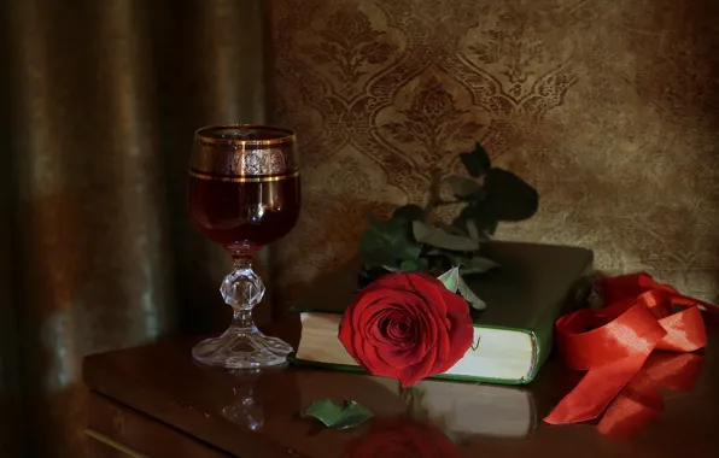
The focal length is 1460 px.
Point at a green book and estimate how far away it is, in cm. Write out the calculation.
Pixel: (495, 326)
Edges: (302, 333), (586, 297)
Apparent span = √((586 - 302)² + (333 - 297)²) = 286 px
Physical span ≈ 18.0 cm
Distance = focal length · physical span / apparent span = 1460 · 18.0 / 286 = 91.9 cm
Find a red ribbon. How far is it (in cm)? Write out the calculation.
Pixel: (629, 352)
Edges: (561, 423), (678, 293)
Apparent span = √((678 - 561)² + (423 - 293)²) = 175 px
Physical span ≈ 10.8 cm
Distance = focal length · physical span / apparent span = 1460 · 10.8 / 175 = 90.1 cm
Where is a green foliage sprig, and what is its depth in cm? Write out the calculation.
Pixel: (456, 236)
Edges: (363, 266), (525, 182)
Apparent span = √((525 - 363)² + (266 - 182)²) = 182 px
Physical span ≈ 12.5 cm
Distance = focal length · physical span / apparent span = 1460 · 12.5 / 182 = 100.3 cm
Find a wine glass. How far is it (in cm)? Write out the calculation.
Pixel: (244, 225)
Edges: (241, 368), (244, 124)
Apparent span = √((244 - 241)² + (368 - 124)²) = 244 px
Physical span ≈ 15.2 cm
Distance = focal length · physical span / apparent span = 1460 · 15.2 / 244 = 91.0 cm
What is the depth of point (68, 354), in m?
1.095
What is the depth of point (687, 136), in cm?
106.5
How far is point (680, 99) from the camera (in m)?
1.062
